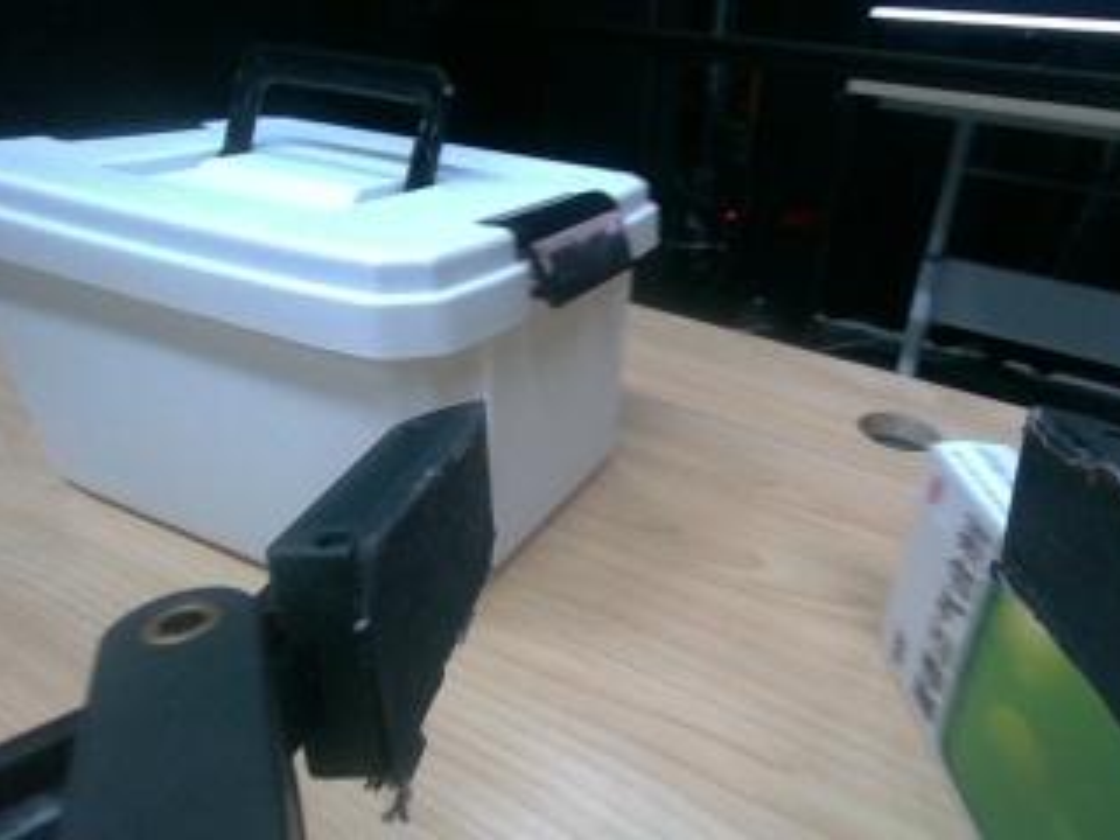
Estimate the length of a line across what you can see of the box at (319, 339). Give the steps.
Physical size ≈ 24.7 cm
Opposite edges: (1, 339), (621, 339)
Size in the image = 621 - 1 = 620 px
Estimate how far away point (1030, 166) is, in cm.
174.1
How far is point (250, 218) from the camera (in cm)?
23.0
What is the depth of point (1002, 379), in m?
1.829
